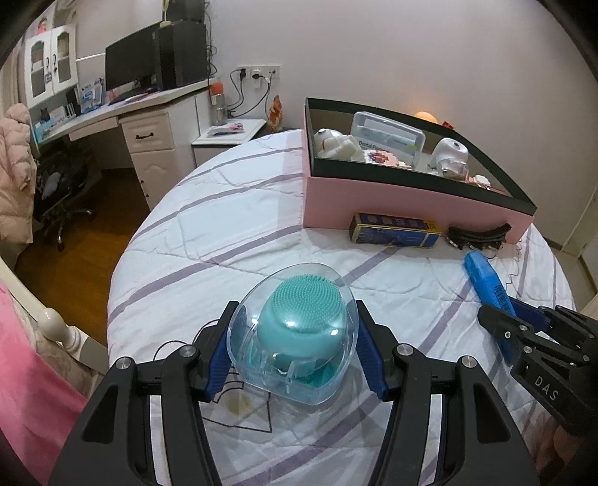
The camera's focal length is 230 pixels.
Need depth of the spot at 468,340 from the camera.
Approximately 11.5 cm.
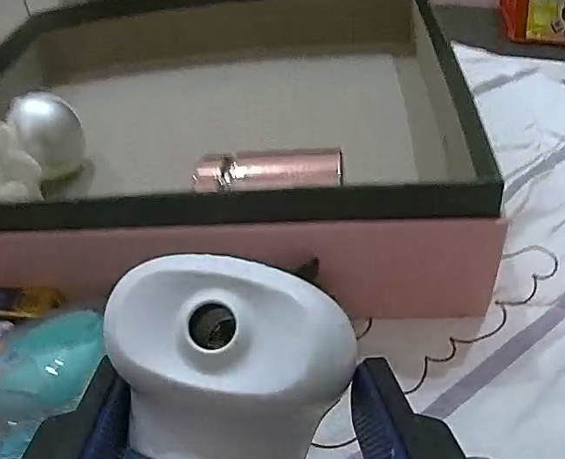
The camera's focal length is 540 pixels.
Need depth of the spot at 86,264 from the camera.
Approximately 18.9 cm.
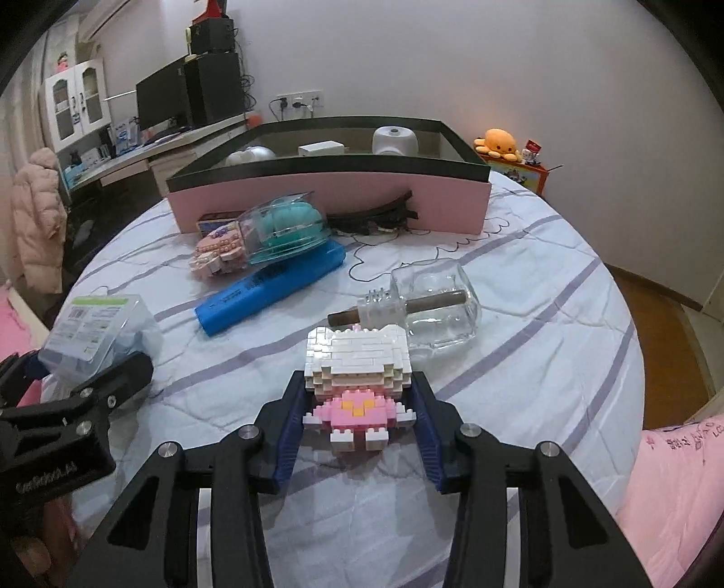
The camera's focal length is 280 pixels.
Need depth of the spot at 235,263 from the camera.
Approximately 17.2 cm.
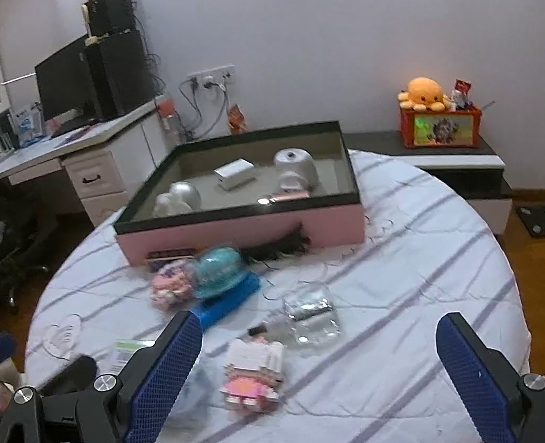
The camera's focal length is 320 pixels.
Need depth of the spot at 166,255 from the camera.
Approximately 34.9 cm.
